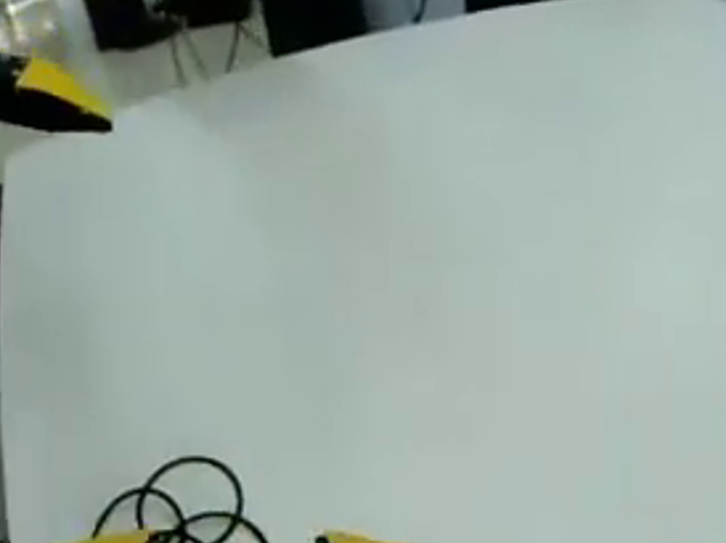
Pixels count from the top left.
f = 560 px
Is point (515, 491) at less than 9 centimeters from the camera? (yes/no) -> No.
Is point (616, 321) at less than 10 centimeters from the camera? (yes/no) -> No.
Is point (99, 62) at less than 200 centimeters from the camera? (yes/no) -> No.
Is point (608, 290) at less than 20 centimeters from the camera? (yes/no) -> No.
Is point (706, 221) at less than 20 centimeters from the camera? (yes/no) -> No.
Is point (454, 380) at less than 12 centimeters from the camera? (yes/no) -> No.
